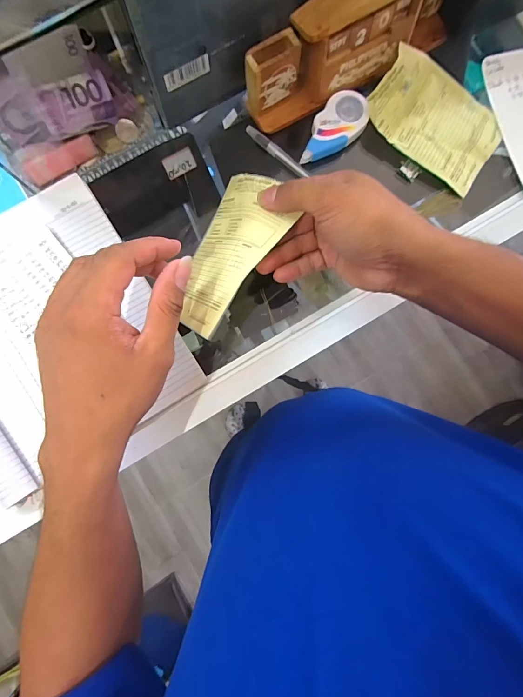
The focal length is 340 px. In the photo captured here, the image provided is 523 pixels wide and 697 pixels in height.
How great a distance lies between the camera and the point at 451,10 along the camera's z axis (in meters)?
0.355

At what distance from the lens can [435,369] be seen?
1.346 metres

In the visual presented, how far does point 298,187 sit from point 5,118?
0.901 ft

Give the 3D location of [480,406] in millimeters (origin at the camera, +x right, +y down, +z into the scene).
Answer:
(881, 233, 1366)

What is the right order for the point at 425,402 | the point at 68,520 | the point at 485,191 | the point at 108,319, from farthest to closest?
the point at 425,402 > the point at 485,191 > the point at 68,520 > the point at 108,319

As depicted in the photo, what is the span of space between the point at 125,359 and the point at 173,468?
1248 millimetres

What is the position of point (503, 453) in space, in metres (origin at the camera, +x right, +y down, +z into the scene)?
(0.163, 0.071, 0.229)

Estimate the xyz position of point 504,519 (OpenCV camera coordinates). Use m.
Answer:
(0.121, 0.085, 0.169)

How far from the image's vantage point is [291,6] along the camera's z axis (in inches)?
11.86

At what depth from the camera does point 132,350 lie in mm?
209

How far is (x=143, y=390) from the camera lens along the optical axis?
218mm

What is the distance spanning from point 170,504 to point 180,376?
3.833 ft

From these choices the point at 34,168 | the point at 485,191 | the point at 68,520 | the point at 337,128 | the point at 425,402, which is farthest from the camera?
the point at 425,402

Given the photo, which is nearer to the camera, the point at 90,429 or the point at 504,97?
the point at 90,429

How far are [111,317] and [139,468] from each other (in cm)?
125.8

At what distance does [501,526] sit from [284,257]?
233mm

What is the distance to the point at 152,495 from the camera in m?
1.311

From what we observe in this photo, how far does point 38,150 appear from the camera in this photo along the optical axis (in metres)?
0.331

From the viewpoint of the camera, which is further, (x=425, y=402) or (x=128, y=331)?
(x=425, y=402)

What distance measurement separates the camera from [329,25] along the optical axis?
29.3 centimetres

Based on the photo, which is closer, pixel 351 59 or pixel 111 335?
pixel 111 335

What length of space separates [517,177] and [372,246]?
263 mm

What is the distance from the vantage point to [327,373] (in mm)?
1403
